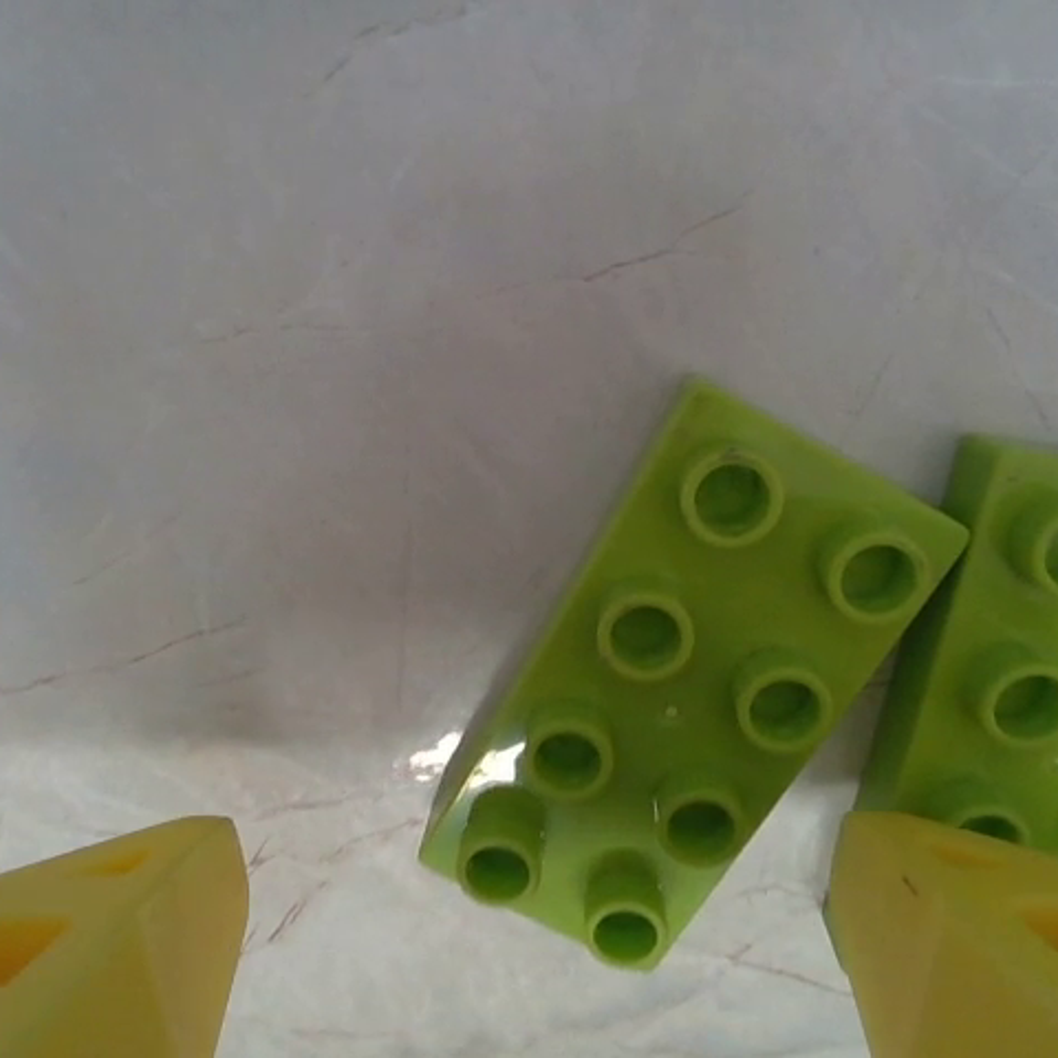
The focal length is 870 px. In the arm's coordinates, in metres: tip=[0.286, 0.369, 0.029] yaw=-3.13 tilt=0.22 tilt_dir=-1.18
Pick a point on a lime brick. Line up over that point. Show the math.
Lime brick: pixel (675, 673)
Spot straight below the gripper: (536, 845)
Gap right in the image ≈ 0.015 m
Gap up in the image ≈ 0.020 m
Image right, in the arm's axes = (cos(yaw), sin(yaw)) = (cos(-3.13), sin(-3.13)) = (-1.000, -0.012)
Image up, in the arm's axes = (-sin(yaw), cos(yaw)) = (0.012, -1.000)
Move = gap right × image right + gap up × image up = 0.015 × (-1.000, -0.012) + 0.020 × (0.012, -1.000) = (-0.015, -0.020) m
Goal = tip + move = (0.286, 0.369) + (-0.015, -0.020) = (0.271, 0.349) m
Length of the move = √((-0.015)² + (-0.020)²) = 0.025 m
Already lined up (within 0.02 m)? 0.025 ≥ 0.02, so no
